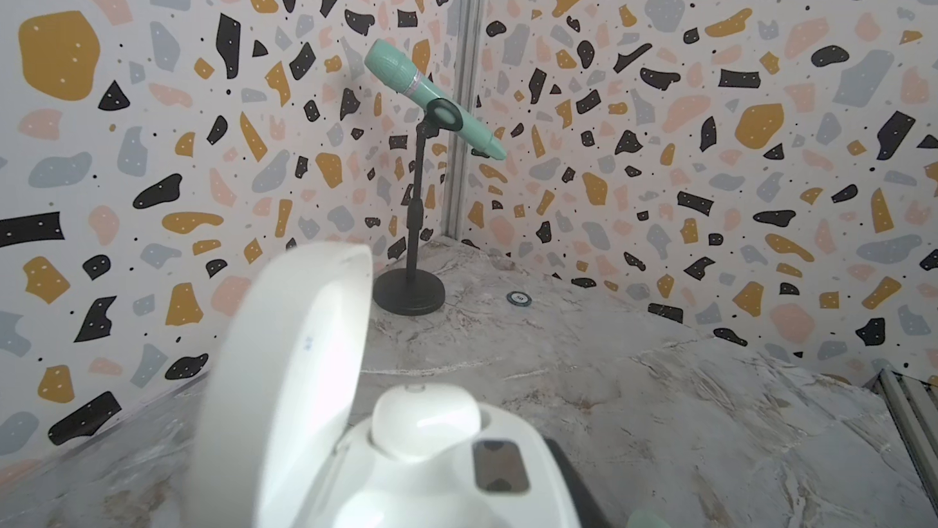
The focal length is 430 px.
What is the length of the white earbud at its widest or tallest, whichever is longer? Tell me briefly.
0.8 inches.
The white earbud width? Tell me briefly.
About 0.6 inches, judging by the image.
